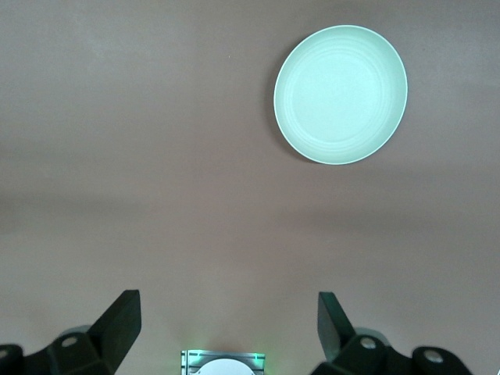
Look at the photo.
The physical width of the plate located at 341,90 comes out to 0.226 meters.
